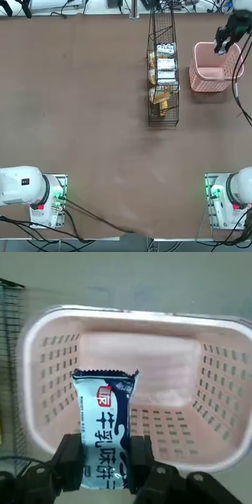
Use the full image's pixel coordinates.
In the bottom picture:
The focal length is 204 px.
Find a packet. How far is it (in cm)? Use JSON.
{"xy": [105, 431], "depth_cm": 12.3}
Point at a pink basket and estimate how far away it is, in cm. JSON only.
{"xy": [245, 394], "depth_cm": 25.2}
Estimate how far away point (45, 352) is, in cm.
27.1
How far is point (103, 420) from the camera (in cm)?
12.2
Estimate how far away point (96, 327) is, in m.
0.379
